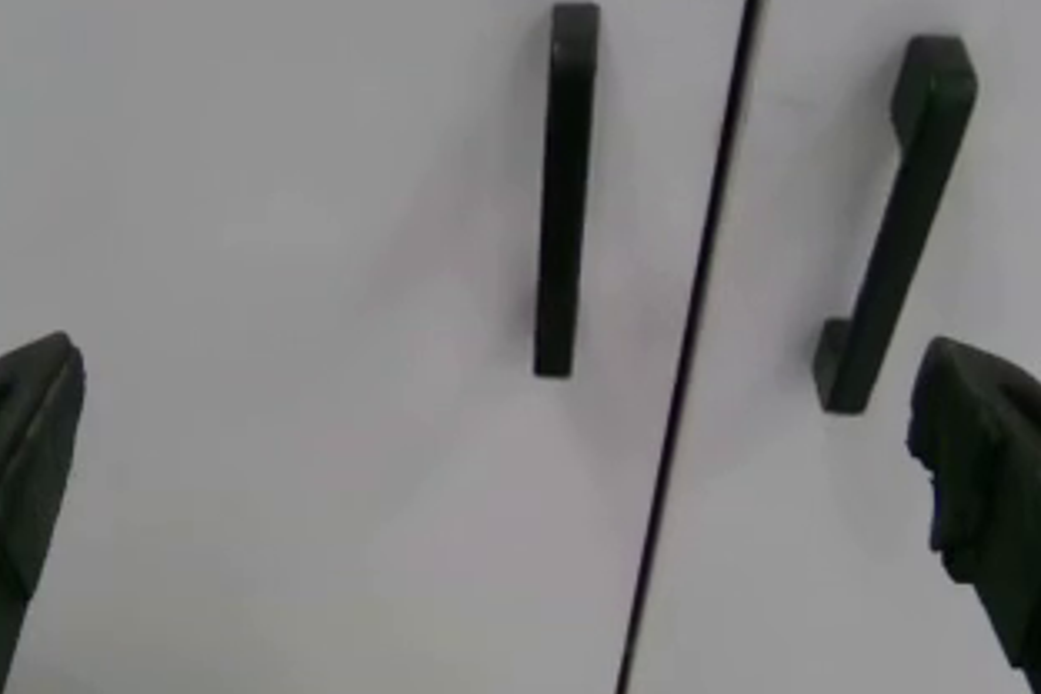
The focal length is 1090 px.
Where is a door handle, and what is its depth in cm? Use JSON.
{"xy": [935, 85], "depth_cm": 23.2}
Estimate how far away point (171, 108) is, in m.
0.287
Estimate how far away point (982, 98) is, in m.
0.251
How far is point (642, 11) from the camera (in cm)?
25.1
